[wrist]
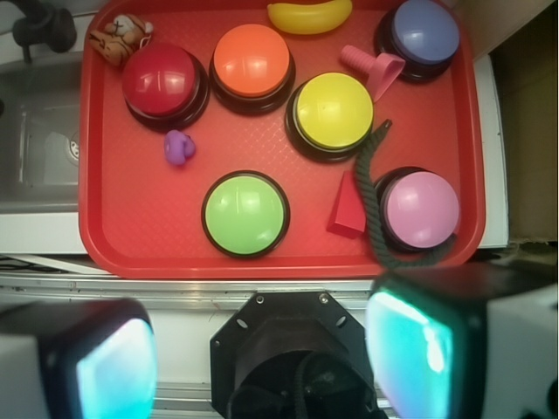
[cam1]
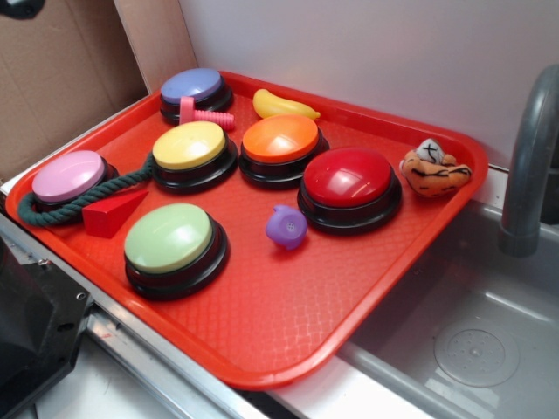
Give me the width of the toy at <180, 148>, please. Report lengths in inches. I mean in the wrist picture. 1.1 inches.
